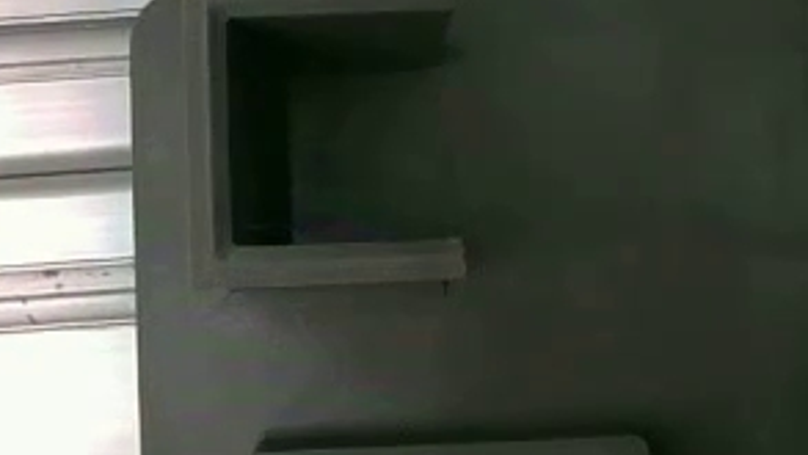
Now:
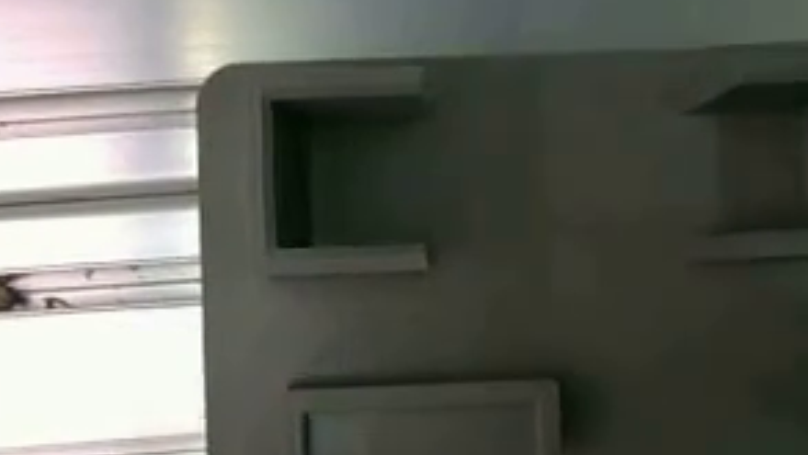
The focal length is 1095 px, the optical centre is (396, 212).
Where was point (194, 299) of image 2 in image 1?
[129, 316]
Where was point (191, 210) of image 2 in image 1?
[127, 192]
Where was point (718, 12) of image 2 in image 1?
out of view
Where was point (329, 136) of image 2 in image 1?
[319, 87]
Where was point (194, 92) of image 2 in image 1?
[131, 25]
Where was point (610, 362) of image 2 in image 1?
[716, 407]
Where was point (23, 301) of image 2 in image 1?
out of view
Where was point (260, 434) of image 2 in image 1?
out of view
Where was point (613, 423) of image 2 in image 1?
out of view
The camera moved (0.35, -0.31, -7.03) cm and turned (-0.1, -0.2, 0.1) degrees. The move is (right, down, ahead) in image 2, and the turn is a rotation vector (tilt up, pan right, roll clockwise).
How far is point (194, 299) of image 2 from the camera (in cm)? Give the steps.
In image 1: (129, 316)
Lens distortion: small
Corrected for the turn = (129, 316) rotated by (0.1, 0.2, -0.1) degrees = (133, 314)
Shift in x = 133 - 194 = -61 px
Pixels from centre = 133 - 396 = -263 px
Depth = (focal length × move right - pixels from centre × move ahead) / shift = (1095 × 0.35 - (-263) × (-7.03)) / (-61) = (383.25 - 1848.89) / (-61) = -1465.64 / (-61) = 24.0 cm
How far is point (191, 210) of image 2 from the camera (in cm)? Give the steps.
In image 1: (127, 192)
Lens distortion: small
Corrected for the turn = (127, 192) rotated by (0.1, 0.2, -0.1) degrees = (131, 191)
Shift in x = 131 - 191 = -60 px
Pixels from centre = 131 - 396 = -265 px
Depth = (focal length × move right - pixels from centre × move ahead) / shift = (1095 × 0.35 - (-265) × (-7.03)) / (-60) = (383.25 - 1862.95) / (-60) = -1479.7 / (-60) = 24.7 cm
